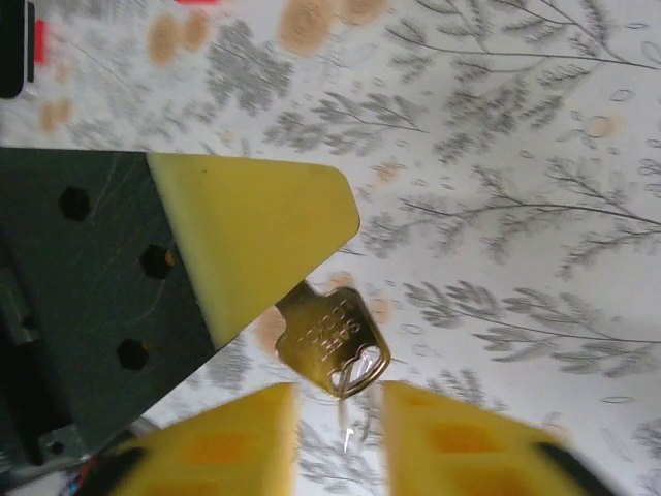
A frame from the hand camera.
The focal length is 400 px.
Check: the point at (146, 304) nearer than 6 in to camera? yes
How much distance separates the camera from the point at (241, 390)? Close to 11.2 in.
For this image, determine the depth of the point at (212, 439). It's 2.8 in away.
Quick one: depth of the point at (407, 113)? Estimated at 8.2 in.
